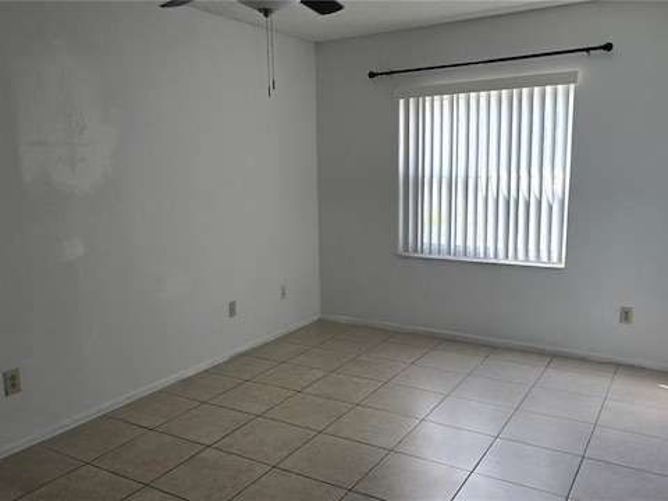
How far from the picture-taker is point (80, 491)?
8.16 ft

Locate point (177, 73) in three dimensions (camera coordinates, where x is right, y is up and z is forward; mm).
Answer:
(-975, 1105, 3636)

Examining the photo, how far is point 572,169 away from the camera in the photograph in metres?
3.96

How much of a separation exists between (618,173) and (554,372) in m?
1.35

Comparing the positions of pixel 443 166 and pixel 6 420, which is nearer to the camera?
pixel 6 420

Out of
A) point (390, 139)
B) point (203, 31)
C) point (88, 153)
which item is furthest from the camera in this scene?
point (390, 139)

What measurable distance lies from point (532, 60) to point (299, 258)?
2.33 m

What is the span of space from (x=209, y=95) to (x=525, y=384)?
2.75 metres

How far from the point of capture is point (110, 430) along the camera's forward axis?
3068 millimetres

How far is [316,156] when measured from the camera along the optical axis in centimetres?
504

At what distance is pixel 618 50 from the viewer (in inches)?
148

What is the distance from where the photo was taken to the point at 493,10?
157 inches

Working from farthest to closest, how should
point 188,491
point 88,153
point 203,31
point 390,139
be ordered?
point 390,139, point 203,31, point 88,153, point 188,491

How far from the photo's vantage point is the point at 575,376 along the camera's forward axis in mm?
3774

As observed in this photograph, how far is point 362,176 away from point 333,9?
2301mm

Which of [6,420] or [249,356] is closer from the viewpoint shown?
[6,420]

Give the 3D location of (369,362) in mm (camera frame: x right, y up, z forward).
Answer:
(247, -782, 4103)

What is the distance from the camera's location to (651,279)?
3.81 metres

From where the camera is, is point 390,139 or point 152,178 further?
point 390,139

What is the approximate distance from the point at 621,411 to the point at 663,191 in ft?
4.65

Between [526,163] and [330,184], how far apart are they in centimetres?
164

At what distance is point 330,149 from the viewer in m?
4.98

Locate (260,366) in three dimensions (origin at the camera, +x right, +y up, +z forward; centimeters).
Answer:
(-50, -80, 404)
